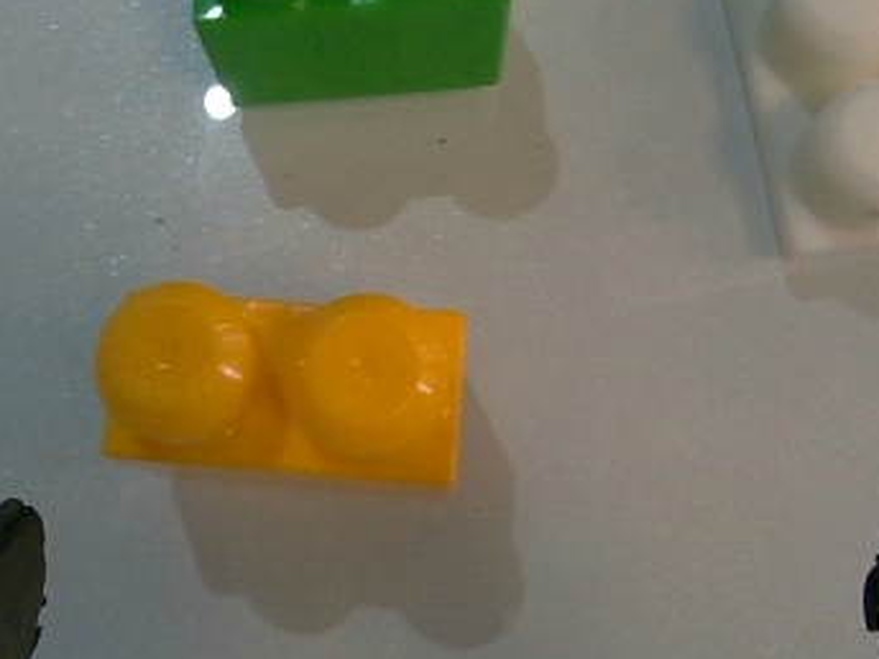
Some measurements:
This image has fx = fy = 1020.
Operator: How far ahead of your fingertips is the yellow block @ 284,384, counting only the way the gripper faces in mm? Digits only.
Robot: 70
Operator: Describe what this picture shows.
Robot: A yellow two-stud toy brick lies on a pale, shiny surface, with parts of a green brick and a white brick at the edges and dark gripper tips in the lower corners.
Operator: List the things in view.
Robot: Yellow, green and white toy bricks, dark gripper tips, pale surface
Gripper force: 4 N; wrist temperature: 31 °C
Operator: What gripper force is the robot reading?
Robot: The gripper force reads 4 N.
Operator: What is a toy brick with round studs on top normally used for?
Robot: It is normally snapped together with other bricks to build things in play.
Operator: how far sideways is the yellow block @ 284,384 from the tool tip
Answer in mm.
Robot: left by 22
